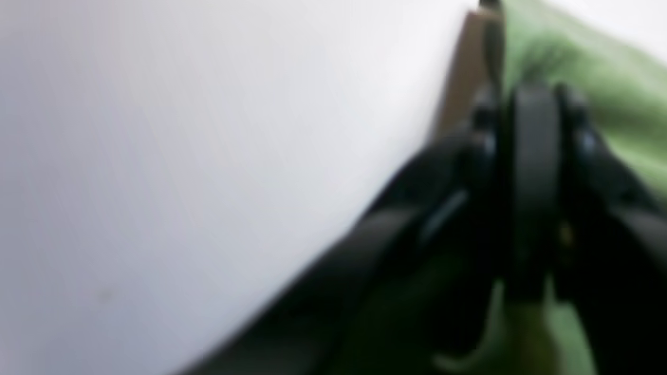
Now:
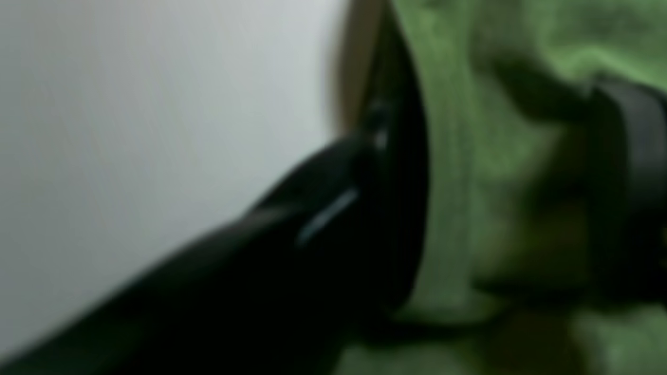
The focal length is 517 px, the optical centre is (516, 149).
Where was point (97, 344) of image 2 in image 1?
on the gripper
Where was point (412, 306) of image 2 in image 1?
moved
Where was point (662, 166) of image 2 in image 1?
on the gripper
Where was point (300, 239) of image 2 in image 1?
on the gripper
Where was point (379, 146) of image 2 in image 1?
on the gripper
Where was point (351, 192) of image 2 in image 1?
on the gripper
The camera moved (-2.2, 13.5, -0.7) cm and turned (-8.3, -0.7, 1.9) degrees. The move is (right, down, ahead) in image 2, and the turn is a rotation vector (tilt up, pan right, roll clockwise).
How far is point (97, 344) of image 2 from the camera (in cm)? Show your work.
Match in image 1: it moves with the camera, so can't triangulate
Depth ≈ 5.0 cm
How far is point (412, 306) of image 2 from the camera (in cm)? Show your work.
Match in image 1: it moved, so can't triangulate
Depth ≈ 10.4 cm
